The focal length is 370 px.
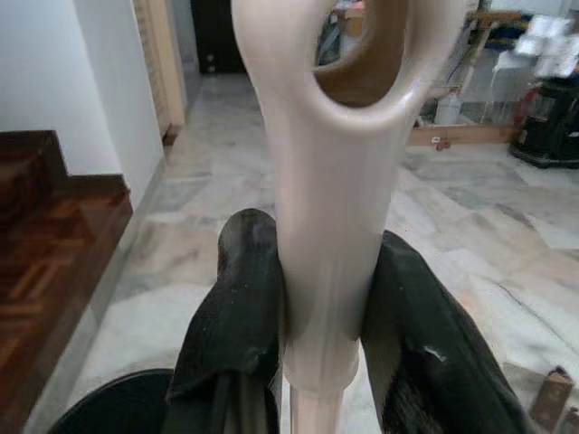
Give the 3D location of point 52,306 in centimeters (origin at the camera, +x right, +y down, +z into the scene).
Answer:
(-54.8, 21.1, 83.4)

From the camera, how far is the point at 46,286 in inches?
34.69

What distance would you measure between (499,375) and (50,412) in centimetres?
96.6

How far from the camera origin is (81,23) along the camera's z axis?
1.019 m

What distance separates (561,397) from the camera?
811 millimetres

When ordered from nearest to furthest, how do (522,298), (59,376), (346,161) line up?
(346,161) < (59,376) < (522,298)

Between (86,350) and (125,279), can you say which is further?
(125,279)

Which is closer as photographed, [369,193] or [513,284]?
[369,193]

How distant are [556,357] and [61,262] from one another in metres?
1.277

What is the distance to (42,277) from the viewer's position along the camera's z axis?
90.3cm

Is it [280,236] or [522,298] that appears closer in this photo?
[280,236]

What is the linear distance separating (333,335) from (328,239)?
32 mm

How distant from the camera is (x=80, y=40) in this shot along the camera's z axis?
3.353 feet

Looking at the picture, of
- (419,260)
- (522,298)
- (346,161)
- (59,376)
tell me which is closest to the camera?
(346,161)

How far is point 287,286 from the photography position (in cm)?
7.7

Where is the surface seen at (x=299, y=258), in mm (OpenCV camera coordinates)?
(1, 8, 70)

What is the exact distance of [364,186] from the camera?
6.2cm

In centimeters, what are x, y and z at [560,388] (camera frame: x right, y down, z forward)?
(59.5, 38.8, 82.0)

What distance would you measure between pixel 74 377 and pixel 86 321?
0.131 metres

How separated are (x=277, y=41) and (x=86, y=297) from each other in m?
1.039

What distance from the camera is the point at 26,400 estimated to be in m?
0.721

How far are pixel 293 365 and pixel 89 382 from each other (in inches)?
38.17

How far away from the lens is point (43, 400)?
2.492 ft
